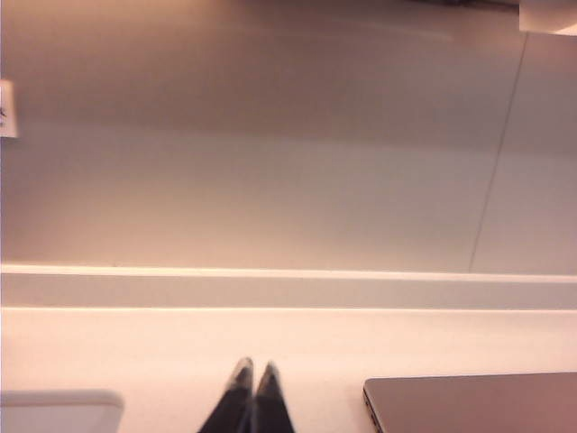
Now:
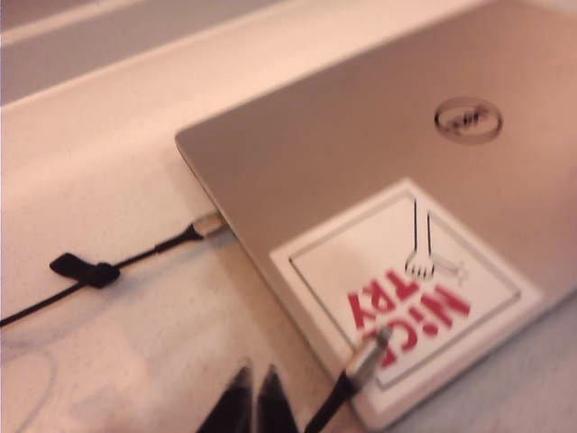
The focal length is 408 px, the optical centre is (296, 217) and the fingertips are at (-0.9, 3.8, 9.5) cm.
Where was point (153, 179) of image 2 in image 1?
[338, 404]
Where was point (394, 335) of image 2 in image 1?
out of view
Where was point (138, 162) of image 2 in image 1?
[328, 387]
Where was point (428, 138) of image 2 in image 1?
out of view
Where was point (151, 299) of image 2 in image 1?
out of view
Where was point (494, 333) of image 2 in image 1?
out of view
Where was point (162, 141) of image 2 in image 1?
[347, 378]
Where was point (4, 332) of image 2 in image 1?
out of view
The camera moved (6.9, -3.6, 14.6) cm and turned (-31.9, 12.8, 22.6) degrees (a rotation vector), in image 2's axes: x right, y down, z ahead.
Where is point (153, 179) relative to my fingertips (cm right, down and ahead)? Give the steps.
In image 1: (338, 404)
Lens distortion: small
Without the rotation = (338, 404) rotated by (31.9, -12.8, -22.6) degrees = (267, 159)
Parallax in x = 267 - 153 = 114 px
Pixels from centre = 267 - 296 = -29 px
Depth = (focal length * move right - pixels from centre * move ahead) / parallax = (408 * 6.9 - (-29) * 14.6) / 114 = (2815.2 - (-423.4)) / 114 = 3238.6 / 114 = 28.4 cm
Right of the camera = (x - centre x) * depth / focal length = (153 - 296) * 28.4 / 408 = -10.0 cm
Down from the camera = (y - centre y) * depth / focal length = (179 - 217) * 28.4 / 408 = -2.6 cm
Offset = (right, down, depth) - fingertips = (-10.0, -2.6, 28.4) - (-0.9, 3.8, 9.5) = (-9.1, -6.4, 18.9) cm
If I closed now, would that point be between the fingertips? no
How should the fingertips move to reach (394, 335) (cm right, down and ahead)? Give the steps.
In image 1: out of view, so can't triangulate
Depth ~ 17.6 cm
Right of the camera = (x - centre x) * depth / focal length = (394 - 296) * 17.6 / 408 = 4.2 cm
Down from the camera = (y - centre y) * depth / focal length = (335 - 217) * 17.6 / 408 = 5.1 cm
Offset = (right, down, depth) - fingertips = (4.2, 5.1, 17.6) - (-0.9, 3.8, 9.5) = (5.1, 1.3, 8.1) cm
If I closed now, would that point be between the fingertips? no
